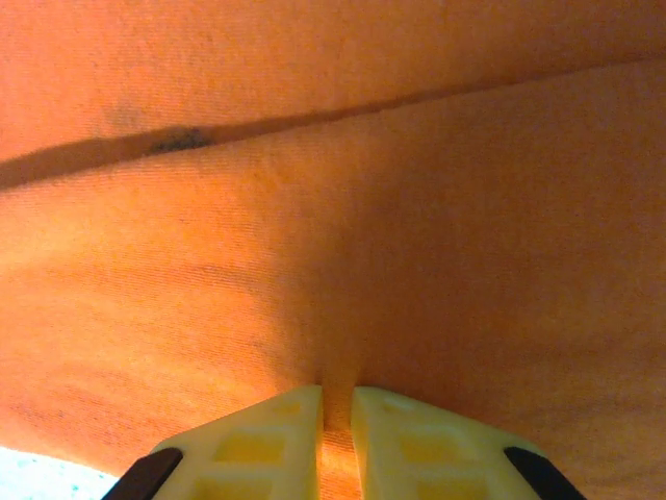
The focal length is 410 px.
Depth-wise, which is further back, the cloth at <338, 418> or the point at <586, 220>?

The cloth at <338, 418>.

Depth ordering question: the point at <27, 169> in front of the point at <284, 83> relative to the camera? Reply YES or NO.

NO.

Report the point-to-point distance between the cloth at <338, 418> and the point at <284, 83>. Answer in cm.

7.3 cm.

